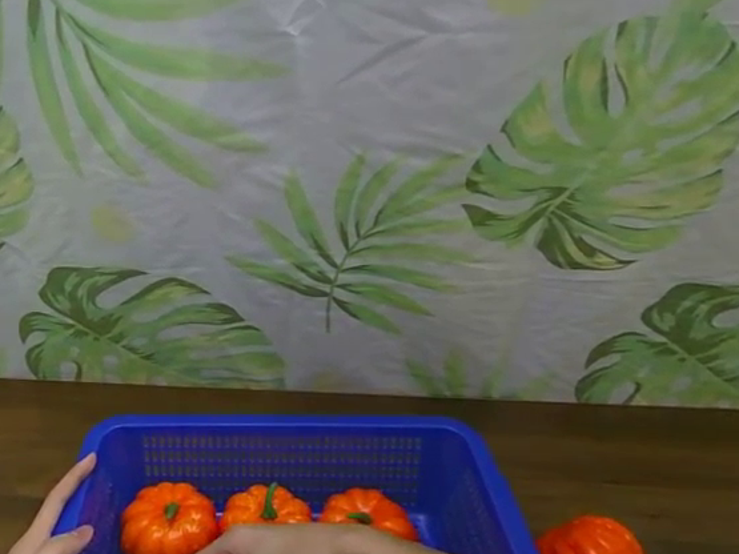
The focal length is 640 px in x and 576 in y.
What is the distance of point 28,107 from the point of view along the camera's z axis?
514 millimetres

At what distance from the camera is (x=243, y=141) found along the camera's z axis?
21.48 inches

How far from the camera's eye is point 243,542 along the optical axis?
1.535 ft

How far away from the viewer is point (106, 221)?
585 mm

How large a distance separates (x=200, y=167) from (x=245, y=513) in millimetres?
330

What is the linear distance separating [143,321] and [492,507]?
379mm

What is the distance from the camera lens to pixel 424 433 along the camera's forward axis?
0.619 meters

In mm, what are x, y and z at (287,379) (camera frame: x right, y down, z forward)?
(-97, 132, 762)

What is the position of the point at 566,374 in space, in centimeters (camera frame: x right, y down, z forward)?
(20.4, 11.4, 77.9)

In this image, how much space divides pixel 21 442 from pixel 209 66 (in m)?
0.488

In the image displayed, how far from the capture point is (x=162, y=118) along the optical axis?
0.523 m

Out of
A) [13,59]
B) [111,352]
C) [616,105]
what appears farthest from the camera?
[111,352]

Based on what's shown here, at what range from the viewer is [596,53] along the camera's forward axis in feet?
1.828

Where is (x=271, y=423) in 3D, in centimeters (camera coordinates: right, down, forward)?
(-9.2, 15.0, 60.7)

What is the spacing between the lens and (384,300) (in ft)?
2.220

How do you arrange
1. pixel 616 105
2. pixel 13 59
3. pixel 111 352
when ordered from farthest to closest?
pixel 111 352
pixel 616 105
pixel 13 59

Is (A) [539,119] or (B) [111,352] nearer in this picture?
(A) [539,119]

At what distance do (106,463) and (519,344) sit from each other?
443mm

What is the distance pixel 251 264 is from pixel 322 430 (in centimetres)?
18.4

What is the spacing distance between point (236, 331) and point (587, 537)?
1.201 feet

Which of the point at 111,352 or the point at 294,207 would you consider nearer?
the point at 294,207

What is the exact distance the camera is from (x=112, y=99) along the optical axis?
1.672 ft
